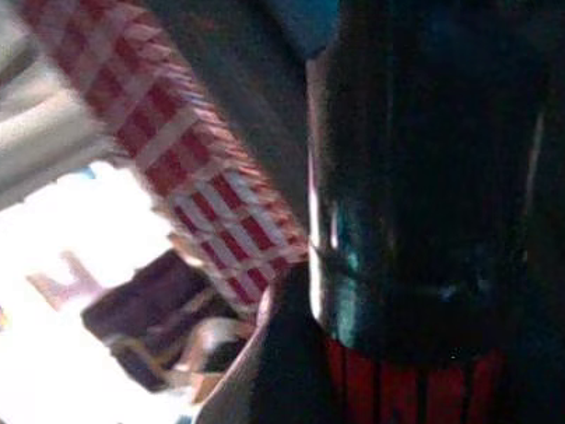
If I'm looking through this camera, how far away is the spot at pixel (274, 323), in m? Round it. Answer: 0.07 metres
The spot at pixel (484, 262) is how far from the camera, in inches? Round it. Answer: 2 inches
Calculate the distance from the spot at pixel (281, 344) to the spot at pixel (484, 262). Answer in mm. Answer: 25 millimetres
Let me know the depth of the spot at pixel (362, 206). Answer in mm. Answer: 55 millimetres
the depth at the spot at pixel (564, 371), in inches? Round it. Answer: 2 inches
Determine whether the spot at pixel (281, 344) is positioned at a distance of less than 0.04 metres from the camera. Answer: no
